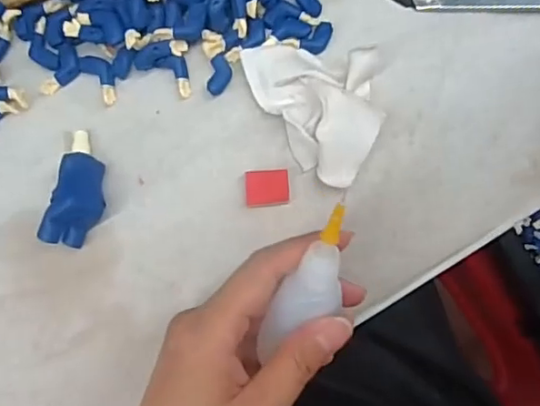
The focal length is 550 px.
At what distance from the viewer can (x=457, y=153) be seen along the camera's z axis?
0.955 ft

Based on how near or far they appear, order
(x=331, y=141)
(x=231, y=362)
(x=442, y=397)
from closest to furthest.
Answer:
(x=231, y=362), (x=331, y=141), (x=442, y=397)

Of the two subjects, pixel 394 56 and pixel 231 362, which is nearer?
pixel 231 362

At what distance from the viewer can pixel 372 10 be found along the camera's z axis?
29.8 cm

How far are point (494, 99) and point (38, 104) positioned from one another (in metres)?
0.241

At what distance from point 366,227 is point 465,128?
2.95 inches

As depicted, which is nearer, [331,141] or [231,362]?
[231,362]

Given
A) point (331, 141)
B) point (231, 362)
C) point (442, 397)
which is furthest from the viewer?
point (442, 397)

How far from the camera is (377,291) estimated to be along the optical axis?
0.931 ft

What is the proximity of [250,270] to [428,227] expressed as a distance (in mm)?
115

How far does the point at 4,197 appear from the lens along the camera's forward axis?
28.3 centimetres

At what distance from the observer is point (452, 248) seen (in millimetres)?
288

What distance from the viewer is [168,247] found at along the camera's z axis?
0.933ft

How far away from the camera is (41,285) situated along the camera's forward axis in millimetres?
279

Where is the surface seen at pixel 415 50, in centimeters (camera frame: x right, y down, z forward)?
(7.8, -8.2, 29.6)

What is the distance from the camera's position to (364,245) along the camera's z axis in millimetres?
284

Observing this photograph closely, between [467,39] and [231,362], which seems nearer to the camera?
[231,362]

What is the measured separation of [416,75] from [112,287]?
19.5cm

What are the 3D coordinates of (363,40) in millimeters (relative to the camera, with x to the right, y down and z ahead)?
(50, -88, 297)

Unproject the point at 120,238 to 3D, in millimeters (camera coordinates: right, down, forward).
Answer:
(-77, 18, 283)

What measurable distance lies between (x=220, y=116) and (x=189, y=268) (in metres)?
0.081

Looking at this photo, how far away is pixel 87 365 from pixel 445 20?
0.858 feet

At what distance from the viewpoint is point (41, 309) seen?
278mm
